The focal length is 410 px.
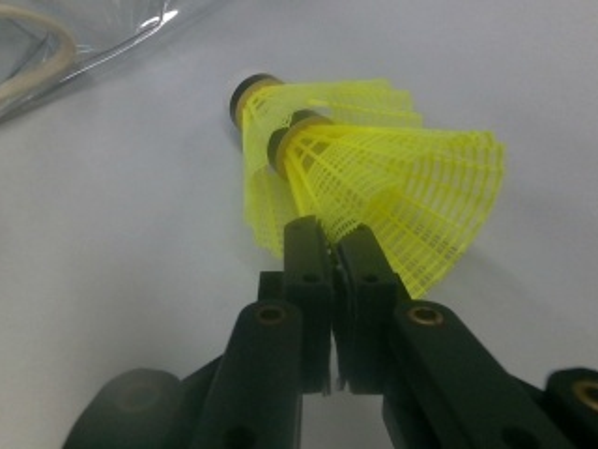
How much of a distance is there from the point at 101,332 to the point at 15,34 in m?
0.199

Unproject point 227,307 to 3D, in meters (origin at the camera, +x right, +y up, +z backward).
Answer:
(-0.026, -0.030, -0.148)

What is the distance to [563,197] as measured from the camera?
147 millimetres

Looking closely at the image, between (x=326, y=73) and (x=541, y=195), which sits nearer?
(x=541, y=195)

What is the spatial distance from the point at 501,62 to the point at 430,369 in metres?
0.165

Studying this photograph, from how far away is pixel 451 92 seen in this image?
0.571ft

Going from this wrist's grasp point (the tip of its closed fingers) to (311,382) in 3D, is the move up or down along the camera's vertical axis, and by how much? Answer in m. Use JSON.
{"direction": "down", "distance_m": 0.024}

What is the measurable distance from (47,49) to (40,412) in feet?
0.598

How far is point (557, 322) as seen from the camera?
129 mm

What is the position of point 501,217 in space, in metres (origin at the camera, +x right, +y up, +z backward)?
(0.073, 0.002, -0.147)

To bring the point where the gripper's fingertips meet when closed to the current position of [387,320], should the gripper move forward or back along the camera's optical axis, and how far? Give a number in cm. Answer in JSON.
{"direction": "back", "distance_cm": 3.6}

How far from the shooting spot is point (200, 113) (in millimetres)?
190

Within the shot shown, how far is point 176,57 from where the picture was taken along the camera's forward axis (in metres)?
0.210

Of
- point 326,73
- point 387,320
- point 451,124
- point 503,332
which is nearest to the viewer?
point 387,320

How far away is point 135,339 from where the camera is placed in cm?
14.7

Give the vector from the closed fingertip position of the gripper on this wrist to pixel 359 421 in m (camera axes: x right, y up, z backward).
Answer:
(0.013, -0.055, -0.013)

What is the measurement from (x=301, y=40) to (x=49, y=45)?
0.452 ft

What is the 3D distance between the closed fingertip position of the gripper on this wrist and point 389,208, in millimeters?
33

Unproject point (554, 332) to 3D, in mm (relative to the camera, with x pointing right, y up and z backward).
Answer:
(80, -34, -129)

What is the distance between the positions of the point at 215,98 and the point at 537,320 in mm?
160

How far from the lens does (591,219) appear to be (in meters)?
0.142

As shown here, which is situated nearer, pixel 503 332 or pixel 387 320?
pixel 387 320

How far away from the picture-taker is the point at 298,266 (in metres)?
0.082

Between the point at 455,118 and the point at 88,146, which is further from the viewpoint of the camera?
the point at 88,146

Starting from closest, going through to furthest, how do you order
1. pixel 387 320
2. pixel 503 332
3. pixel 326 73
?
pixel 387 320 → pixel 503 332 → pixel 326 73

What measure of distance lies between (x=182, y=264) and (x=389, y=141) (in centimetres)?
9.4

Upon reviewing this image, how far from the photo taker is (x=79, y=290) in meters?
0.159
